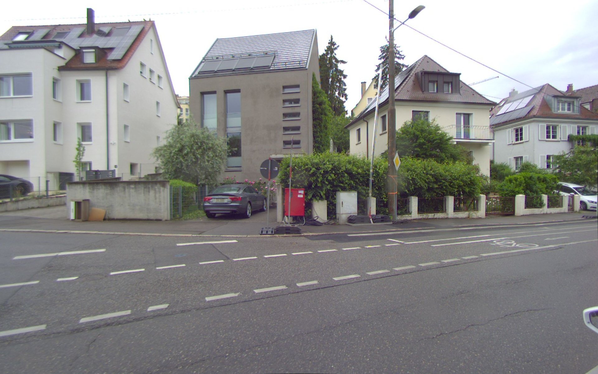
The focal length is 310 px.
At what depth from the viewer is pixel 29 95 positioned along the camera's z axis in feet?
68.8

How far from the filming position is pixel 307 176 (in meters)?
11.8

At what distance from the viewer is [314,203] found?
11.7 m

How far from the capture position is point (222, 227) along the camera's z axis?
1019 cm

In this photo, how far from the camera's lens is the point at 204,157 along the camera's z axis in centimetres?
1511

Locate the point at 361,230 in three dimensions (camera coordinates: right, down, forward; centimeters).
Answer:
(194, 127, 993)

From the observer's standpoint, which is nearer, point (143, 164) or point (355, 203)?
point (355, 203)

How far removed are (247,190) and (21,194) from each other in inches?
503

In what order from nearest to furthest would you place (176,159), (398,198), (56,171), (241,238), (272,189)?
(241,238), (398,198), (176,159), (272,189), (56,171)

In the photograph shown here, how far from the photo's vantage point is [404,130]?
806 inches

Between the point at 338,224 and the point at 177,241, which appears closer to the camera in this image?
the point at 177,241

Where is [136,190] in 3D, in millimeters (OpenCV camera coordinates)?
(-6512, 67, 12126)

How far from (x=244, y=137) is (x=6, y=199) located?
1253 centimetres

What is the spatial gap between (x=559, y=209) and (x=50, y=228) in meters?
25.8

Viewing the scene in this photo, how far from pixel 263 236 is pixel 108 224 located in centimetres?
563

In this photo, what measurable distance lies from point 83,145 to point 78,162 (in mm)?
2704

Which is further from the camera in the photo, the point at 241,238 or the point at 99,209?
the point at 99,209

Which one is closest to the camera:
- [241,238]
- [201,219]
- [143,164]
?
[241,238]

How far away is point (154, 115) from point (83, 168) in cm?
747

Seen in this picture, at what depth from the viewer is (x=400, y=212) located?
13.6 meters

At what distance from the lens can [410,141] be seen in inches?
752

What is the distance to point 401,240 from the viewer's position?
28.6 feet

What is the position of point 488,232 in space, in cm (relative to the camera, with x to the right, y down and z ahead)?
(628, 140, 1030)
